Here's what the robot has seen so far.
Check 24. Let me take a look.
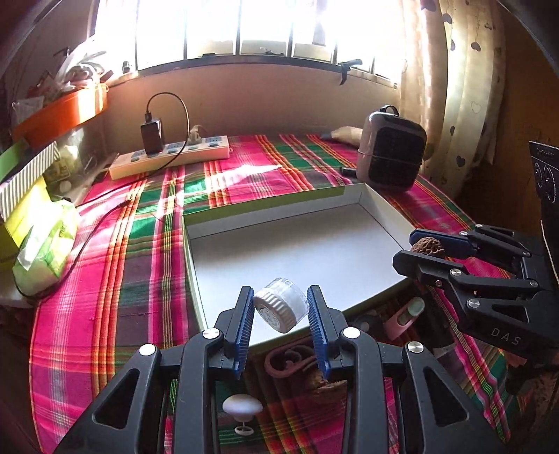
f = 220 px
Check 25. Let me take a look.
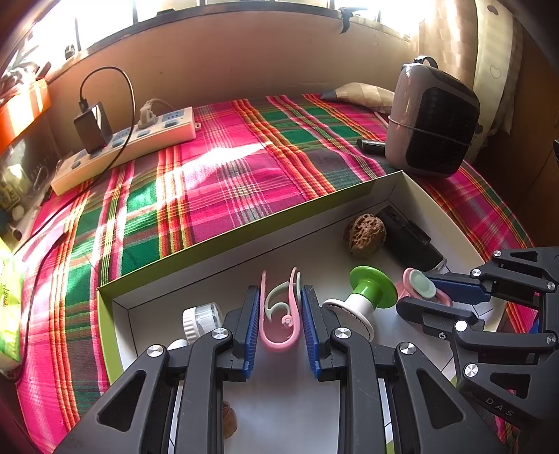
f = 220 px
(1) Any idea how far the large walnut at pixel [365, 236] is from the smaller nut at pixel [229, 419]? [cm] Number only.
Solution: 12.7
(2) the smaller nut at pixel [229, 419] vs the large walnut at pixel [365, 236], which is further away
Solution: large walnut
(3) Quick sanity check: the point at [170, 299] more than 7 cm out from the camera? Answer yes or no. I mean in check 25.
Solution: Yes.
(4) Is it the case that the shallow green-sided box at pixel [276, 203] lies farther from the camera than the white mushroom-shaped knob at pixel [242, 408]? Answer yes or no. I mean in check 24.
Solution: Yes.
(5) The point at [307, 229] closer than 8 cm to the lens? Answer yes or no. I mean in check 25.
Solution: No.
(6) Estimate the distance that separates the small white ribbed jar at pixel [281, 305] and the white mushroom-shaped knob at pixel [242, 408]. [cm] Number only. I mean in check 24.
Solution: 7.5
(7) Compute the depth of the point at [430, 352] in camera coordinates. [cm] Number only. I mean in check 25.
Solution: 10.3
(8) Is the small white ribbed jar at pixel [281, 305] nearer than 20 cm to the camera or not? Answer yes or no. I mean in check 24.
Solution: Yes.
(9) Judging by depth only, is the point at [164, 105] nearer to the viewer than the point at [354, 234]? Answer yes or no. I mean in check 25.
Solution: No.
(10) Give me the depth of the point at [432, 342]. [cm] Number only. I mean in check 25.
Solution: 10.7
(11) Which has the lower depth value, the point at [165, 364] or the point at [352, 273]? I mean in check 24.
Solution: point at [165, 364]
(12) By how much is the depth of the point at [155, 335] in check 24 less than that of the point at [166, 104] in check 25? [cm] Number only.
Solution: 17.9
